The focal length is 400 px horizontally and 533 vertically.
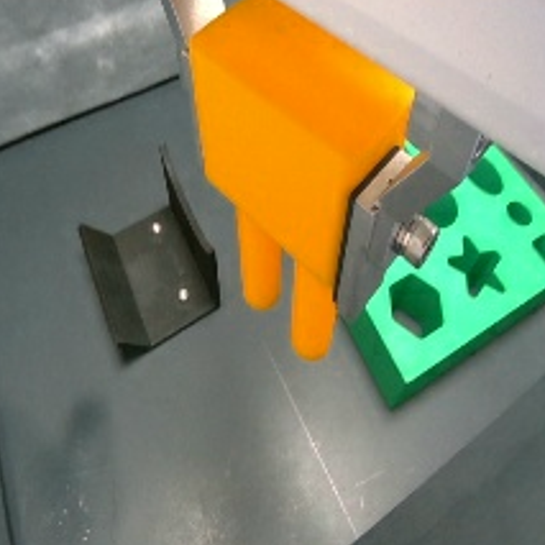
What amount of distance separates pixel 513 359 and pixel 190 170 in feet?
1.295

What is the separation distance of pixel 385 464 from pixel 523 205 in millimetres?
261

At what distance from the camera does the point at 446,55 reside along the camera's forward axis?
65 mm

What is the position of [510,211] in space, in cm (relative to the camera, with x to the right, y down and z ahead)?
(26.2, -5.0, 44.4)

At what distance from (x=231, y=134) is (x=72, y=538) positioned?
1.015 ft

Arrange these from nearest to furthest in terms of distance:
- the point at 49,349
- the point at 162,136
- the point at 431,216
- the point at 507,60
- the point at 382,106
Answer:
the point at 507,60, the point at 382,106, the point at 49,349, the point at 431,216, the point at 162,136

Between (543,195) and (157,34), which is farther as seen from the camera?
(157,34)

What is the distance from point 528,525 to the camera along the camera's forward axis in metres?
0.274

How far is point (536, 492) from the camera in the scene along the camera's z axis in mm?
293

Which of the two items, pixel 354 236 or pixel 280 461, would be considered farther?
pixel 280 461

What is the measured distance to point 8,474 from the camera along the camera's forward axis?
337mm

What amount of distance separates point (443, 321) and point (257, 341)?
17.7 cm

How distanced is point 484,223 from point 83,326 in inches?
16.57

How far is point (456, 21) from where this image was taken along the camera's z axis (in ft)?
0.204

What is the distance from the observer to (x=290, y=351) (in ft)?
1.311

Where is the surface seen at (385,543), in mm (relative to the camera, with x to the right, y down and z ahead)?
(88, 160, 307)

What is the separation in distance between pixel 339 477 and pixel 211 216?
0.845 feet

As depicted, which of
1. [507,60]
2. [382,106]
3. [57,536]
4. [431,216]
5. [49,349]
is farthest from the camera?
[431,216]

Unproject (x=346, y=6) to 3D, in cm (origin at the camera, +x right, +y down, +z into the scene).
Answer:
(1.3, -3.6, 7.3)

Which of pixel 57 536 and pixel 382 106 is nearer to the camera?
pixel 382 106

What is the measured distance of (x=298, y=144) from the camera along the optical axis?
0.377 ft

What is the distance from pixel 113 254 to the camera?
424 millimetres

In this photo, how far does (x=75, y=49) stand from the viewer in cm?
52.0
